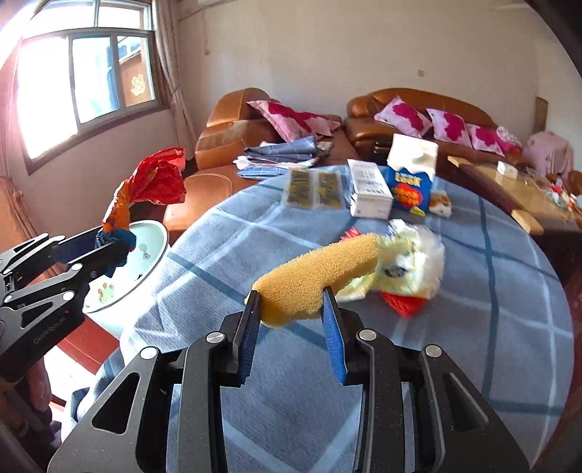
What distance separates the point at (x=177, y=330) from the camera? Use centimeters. 17.4 cm
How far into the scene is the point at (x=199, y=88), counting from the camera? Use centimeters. 215.5 cm
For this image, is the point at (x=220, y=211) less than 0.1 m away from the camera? no
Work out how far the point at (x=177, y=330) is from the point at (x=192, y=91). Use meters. 2.965 m
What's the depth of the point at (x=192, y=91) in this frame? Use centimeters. 216.6 cm
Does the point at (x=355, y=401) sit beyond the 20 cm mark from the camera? no
